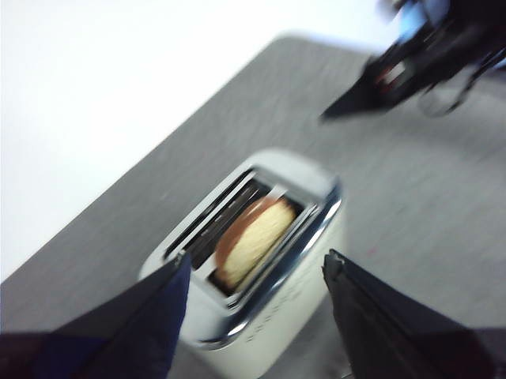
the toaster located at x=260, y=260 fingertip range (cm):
27
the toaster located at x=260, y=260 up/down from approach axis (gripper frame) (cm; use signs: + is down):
14
